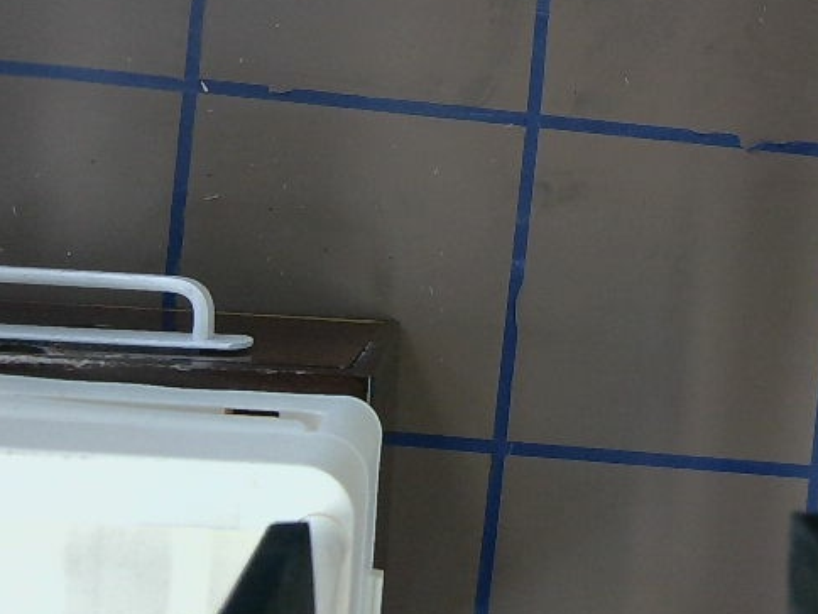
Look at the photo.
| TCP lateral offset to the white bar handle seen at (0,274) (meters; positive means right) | -0.280 |
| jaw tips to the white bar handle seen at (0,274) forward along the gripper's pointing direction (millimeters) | 268 |
